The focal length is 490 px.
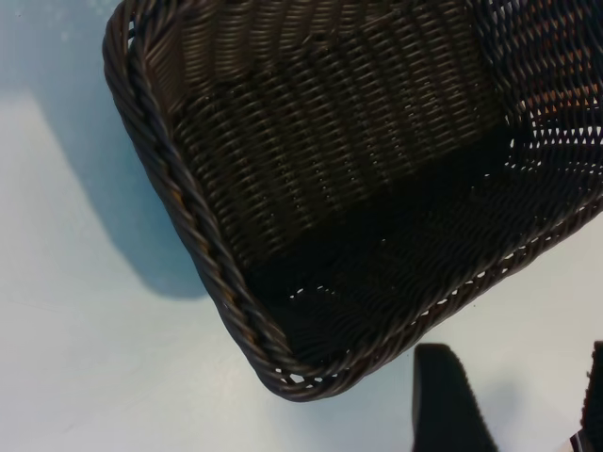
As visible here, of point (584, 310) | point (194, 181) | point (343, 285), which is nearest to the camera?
point (194, 181)

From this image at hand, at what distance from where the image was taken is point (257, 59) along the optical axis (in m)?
0.266

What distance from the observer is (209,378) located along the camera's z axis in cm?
29.6

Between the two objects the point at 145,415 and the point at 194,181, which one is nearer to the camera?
the point at 194,181

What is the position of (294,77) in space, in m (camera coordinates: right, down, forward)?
(-0.007, -0.078, 0.280)

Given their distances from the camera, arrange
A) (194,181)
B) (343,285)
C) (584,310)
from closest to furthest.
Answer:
(194,181) → (343,285) → (584,310)

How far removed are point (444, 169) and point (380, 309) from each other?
0.123 m

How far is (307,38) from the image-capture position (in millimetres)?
277

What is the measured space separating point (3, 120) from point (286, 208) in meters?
0.150

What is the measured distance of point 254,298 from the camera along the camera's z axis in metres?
0.212

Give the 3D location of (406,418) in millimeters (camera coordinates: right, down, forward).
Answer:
(73, 152, 363)

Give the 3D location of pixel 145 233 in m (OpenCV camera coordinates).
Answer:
(-0.091, 0.011, 0.274)

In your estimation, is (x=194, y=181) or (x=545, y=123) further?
(x=545, y=123)

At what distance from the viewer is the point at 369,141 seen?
0.304 m

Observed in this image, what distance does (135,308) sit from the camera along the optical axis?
275 millimetres

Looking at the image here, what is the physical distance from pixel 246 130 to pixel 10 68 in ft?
0.387

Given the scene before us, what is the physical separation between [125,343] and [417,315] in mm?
161

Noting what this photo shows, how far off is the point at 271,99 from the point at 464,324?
0.213 metres

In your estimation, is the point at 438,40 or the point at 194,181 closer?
the point at 194,181

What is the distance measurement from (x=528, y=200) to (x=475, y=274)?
0.070m

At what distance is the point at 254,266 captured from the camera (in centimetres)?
28.0

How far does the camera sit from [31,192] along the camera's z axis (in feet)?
0.816

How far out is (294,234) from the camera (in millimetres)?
288
